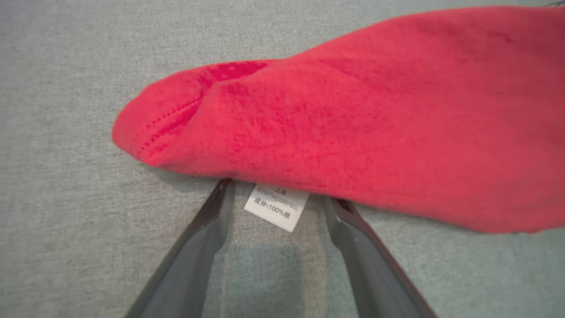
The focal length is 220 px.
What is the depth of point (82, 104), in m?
0.109
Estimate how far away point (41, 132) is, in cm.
10.1
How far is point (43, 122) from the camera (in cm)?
10.3
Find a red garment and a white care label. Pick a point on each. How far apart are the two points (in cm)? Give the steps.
Red garment: at (332, 128), depth ≈ 8.4 cm
White care label: at (275, 203), depth ≈ 10.0 cm
Gap in the image plane ≈ 3.9 cm
Depth gap = 10.0 − 8.4 = 1.6 cm
Total distance = √(gap in the image plane² + depth gap²) = √(3.9² + 1.6²) = 4.2 cm
